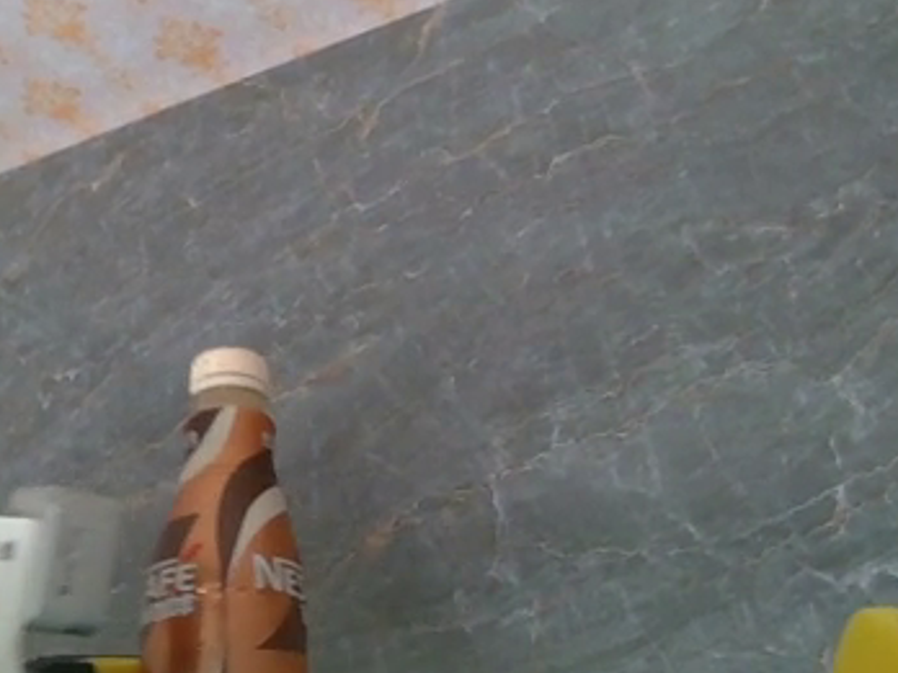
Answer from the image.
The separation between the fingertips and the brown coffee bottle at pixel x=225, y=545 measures twenty-six centimetres.
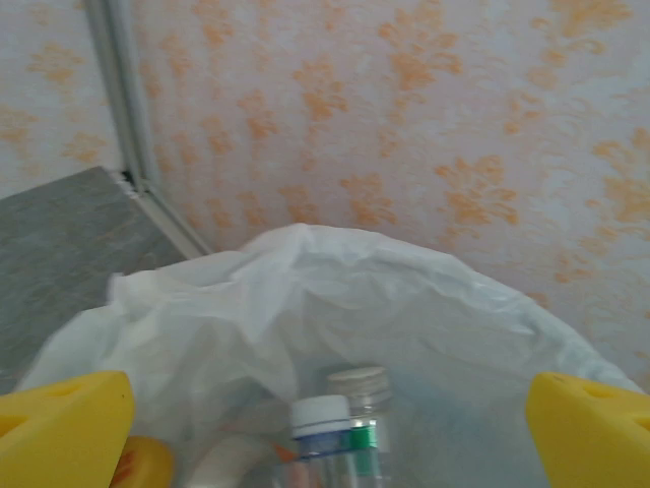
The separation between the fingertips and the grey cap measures seventeen centimetres.
